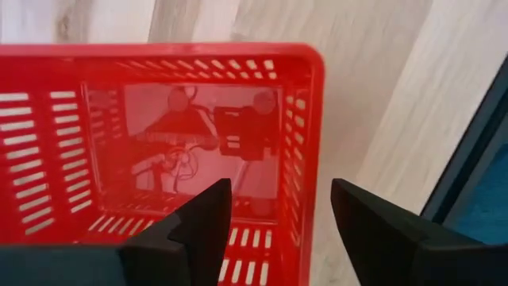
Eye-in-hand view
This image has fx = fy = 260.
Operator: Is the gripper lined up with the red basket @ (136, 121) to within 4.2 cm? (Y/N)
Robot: N
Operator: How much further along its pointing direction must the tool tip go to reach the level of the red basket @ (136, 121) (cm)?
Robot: 6.2 cm
